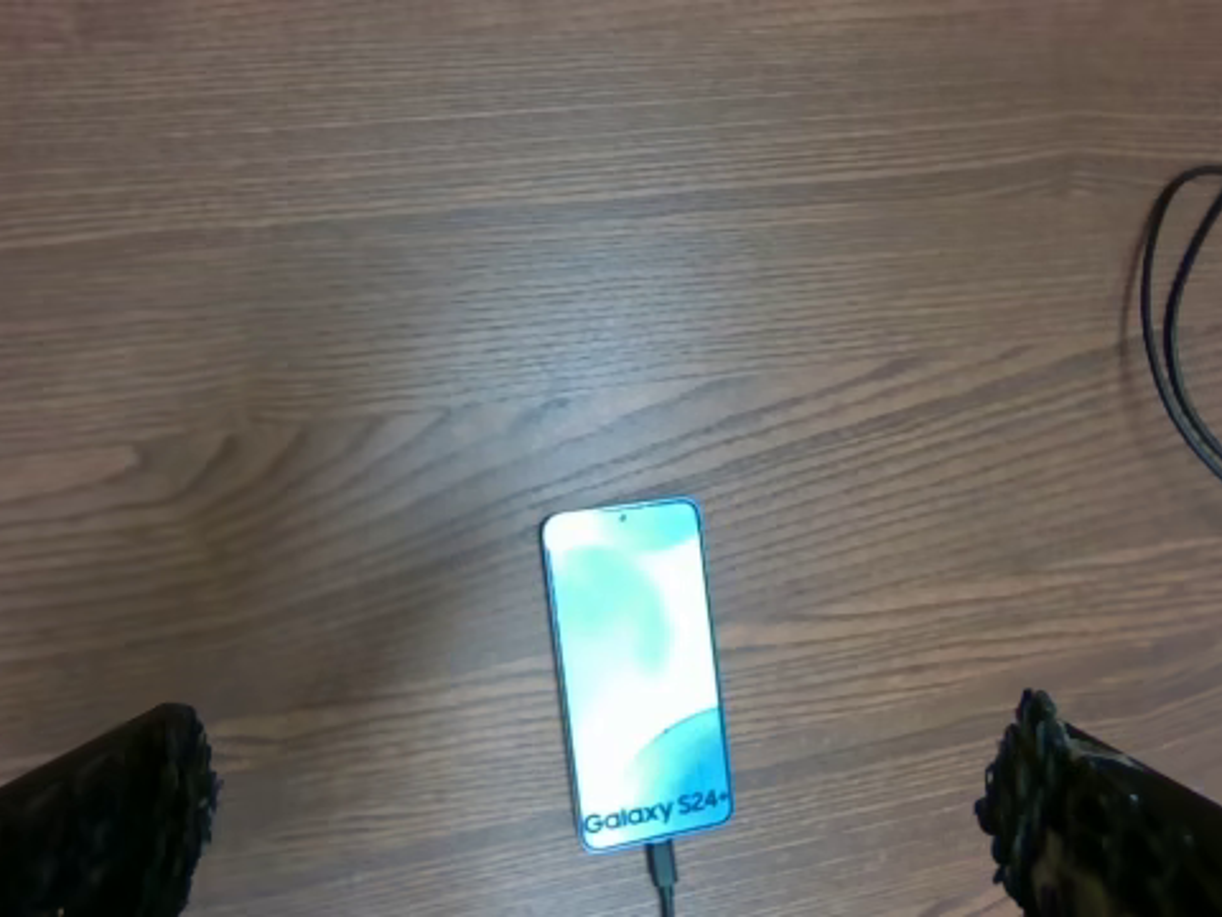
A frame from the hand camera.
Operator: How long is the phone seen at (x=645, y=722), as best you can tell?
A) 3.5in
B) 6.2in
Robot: B
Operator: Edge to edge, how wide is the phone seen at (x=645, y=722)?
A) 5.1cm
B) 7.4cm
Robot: B
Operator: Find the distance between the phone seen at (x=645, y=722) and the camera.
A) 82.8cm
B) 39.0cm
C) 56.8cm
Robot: B
